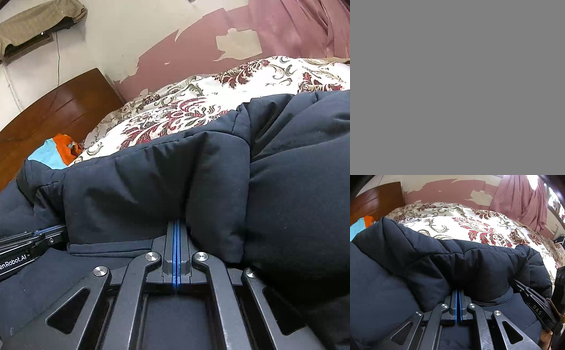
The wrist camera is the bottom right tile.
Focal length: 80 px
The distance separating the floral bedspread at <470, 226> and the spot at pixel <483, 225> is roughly 5.6 cm.
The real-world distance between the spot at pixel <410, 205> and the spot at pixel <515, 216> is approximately 107.6 cm.
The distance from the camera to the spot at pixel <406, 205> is 60.9 cm.
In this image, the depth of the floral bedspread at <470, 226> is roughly 20.5 cm.
